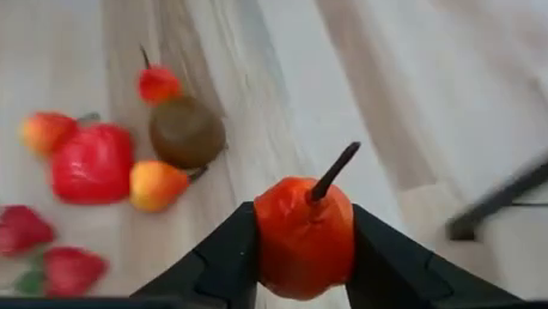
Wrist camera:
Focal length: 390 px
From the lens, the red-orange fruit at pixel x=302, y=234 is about 3.5 inches away.
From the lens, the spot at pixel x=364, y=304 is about 3.3 inches away.
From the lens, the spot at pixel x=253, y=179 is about 10.2 inches away.
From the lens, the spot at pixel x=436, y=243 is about 9.3 inches away.
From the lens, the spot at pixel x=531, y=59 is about 11.4 inches away.
